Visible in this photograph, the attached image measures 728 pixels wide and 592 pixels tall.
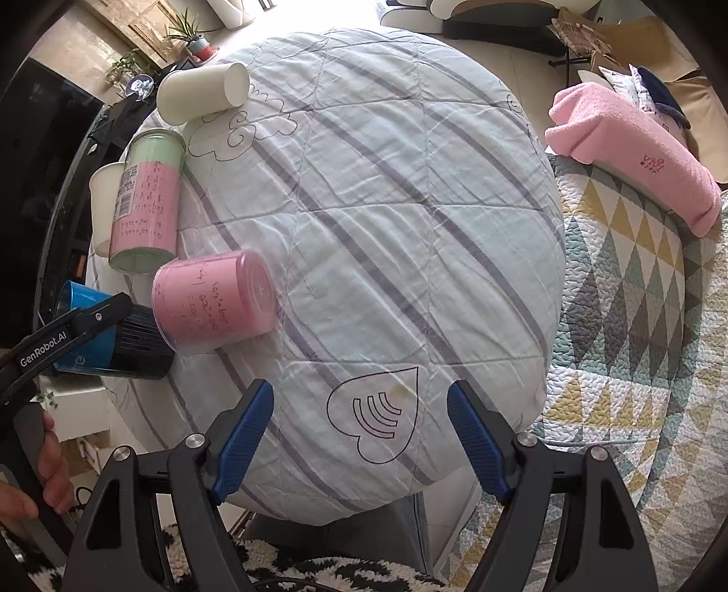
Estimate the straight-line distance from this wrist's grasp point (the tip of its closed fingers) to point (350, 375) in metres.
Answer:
0.054

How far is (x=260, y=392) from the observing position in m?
0.109

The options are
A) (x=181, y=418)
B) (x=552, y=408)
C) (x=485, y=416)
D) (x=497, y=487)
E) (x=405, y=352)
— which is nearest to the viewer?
(x=497, y=487)

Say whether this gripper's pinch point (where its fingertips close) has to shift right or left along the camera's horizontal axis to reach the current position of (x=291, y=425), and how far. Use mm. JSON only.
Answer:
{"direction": "left", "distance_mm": 49}

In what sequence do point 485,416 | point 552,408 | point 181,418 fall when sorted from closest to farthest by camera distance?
point 485,416 < point 181,418 < point 552,408

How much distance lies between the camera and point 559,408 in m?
0.454

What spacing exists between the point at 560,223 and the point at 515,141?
77mm

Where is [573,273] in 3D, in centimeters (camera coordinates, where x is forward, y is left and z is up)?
(47.2, -46.3, 8.5)

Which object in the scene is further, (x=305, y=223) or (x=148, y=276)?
(x=148, y=276)

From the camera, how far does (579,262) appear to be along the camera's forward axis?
0.464 metres

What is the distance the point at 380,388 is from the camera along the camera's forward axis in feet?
0.585

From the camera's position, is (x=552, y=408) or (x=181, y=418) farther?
(x=552, y=408)

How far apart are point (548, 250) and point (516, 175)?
6.2cm

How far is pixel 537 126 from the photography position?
32.86 inches

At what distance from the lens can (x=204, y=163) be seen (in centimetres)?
22.1

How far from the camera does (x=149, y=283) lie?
0.727ft

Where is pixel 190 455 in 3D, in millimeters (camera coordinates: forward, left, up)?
(68, 52, -45)

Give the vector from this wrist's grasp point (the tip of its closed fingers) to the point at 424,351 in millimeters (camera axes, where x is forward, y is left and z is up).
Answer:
(47, -41, 12)

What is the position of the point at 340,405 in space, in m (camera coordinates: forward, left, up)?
(0.182, 0.013, -0.063)

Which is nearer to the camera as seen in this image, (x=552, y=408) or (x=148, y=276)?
(x=148, y=276)

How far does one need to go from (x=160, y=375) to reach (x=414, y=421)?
21.2 cm

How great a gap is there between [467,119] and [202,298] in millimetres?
238

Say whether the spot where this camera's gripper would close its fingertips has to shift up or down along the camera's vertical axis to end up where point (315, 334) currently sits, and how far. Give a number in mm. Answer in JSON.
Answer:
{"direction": "up", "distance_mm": 21}

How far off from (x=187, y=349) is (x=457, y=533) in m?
1.086

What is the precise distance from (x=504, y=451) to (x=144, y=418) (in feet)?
1.023

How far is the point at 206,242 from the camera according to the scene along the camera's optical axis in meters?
0.211

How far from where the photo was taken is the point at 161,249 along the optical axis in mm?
183
